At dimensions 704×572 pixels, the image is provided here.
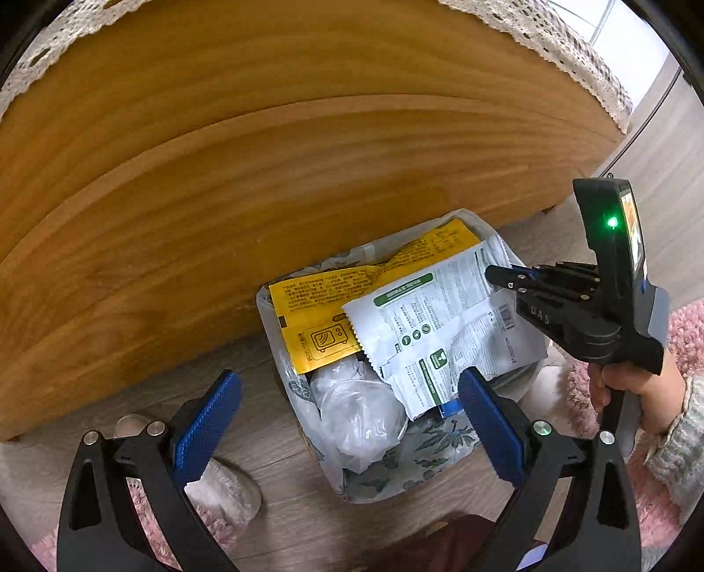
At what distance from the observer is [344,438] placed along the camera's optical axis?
176mm

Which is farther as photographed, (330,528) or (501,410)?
(330,528)

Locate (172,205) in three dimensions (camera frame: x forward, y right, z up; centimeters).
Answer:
(10.2, -8.2, 4.2)

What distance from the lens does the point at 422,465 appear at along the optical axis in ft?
0.62

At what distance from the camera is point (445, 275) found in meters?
0.24

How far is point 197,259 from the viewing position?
148 mm

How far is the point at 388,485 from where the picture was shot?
6.99 inches

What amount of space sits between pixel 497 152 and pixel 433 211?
0.09m

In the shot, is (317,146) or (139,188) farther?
(317,146)

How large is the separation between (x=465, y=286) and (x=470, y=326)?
0.04 meters

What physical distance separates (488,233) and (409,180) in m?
0.14

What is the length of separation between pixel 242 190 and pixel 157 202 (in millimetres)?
44

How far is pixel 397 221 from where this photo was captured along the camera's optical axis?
0.23m

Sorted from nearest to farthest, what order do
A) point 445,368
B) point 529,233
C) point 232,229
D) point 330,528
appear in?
point 232,229
point 445,368
point 330,528
point 529,233

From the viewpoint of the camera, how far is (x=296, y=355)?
20.5 centimetres

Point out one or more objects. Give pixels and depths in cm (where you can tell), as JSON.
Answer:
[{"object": "yellow pouch", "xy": [325, 308], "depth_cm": 22.7}, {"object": "wooden cabinet", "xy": [264, 154], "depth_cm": 10.7}, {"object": "lace cloth", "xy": [567, 48]}, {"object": "leaf-print plastic bag", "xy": [409, 467], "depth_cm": 19.2}]

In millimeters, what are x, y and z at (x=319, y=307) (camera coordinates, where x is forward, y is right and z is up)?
(226, -24, -10)

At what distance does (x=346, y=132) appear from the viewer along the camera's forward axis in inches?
4.61
